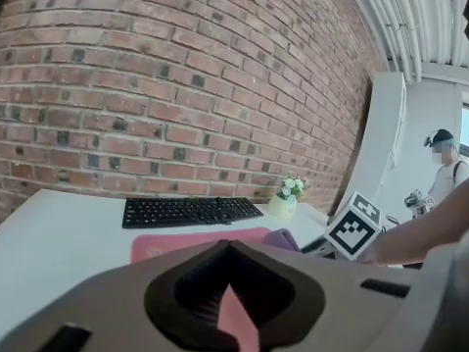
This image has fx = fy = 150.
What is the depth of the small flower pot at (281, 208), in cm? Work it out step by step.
True size: about 11.1 cm
Edge pixels: (268, 205), (294, 211)
Apparent size = sqrt((294 - 268)^2 + (211 - 205)^2) = 27 px
Depth = focal length * true size / apparent size = 150 * 11.1 / 27 = 61.7 cm
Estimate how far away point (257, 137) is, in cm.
57.5
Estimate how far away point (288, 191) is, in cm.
52.0
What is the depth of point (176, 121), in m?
0.42
